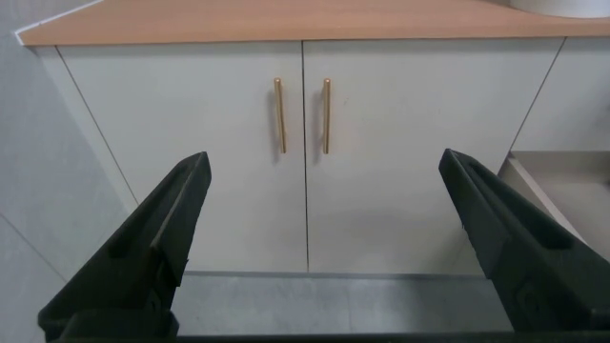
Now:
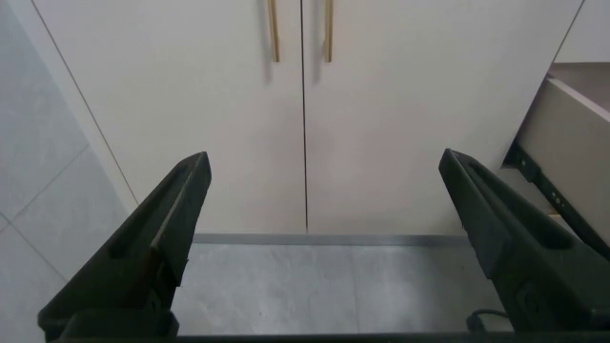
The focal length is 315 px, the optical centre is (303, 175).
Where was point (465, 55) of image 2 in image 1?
[439, 145]
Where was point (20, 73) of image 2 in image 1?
[73, 162]
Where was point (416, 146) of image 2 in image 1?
[401, 208]
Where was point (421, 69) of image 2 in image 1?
[403, 154]
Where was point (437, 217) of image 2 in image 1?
[422, 260]
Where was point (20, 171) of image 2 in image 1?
[73, 242]
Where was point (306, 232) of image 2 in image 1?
[307, 270]
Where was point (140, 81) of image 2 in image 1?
[168, 161]
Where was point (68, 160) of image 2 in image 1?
[106, 223]
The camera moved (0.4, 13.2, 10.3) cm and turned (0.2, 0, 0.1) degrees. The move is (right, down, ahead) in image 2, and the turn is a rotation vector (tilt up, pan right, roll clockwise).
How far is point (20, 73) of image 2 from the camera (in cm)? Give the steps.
In image 1: (73, 162)
Lens distortion: small
Corrected for the turn = (73, 162) rotated by (-0.2, 0, -0.1) degrees = (73, 164)
Shift in y = 164 - 73 = 91 px
Pixels from centre = 164 - 175 = -11 px
Depth = (focal length * move down - pixels from centre * move ahead) / shift = (315 * 13.2 - (-11) * 10.3) / 91 = (4158 - (-113.3)) / 91 = 4271.3 / 91 = 46.9 cm
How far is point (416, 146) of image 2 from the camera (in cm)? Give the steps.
In image 1: (401, 208)
Lens distortion: small
Corrected for the turn = (401, 208) rotated by (-0.2, 0, -0.1) degrees = (401, 209)
Shift in y = 209 - 146 = 63 px
Pixels from centre = 209 - 175 = 34 px
Depth = (focal length * move down - pixels from centre * move ahead) / shift = (315 * 13.2 - 34 * 10.3) / 63 = (4158 - 350.2) / 63 = 3807.8 / 63 = 60.4 cm
